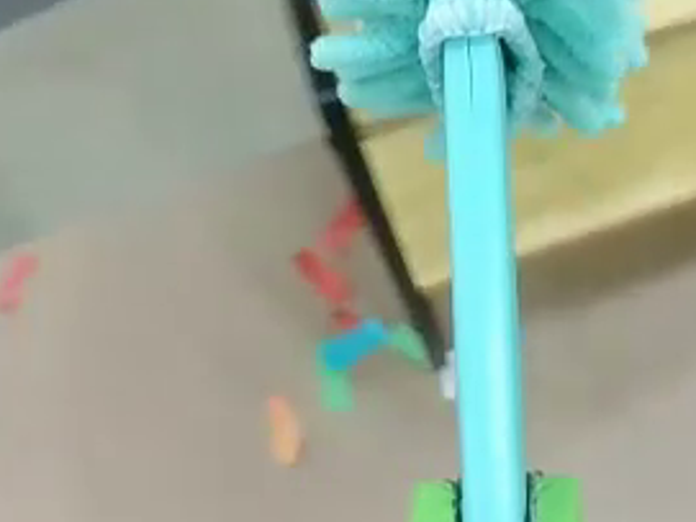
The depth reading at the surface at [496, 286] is 134mm.
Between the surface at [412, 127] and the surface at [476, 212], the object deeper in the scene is the surface at [412, 127].
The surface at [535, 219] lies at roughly 497mm from the camera.
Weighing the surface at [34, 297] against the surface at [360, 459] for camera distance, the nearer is the surface at [360, 459].
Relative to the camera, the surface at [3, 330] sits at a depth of 729mm.
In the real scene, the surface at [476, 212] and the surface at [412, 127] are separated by 403mm, point to point.
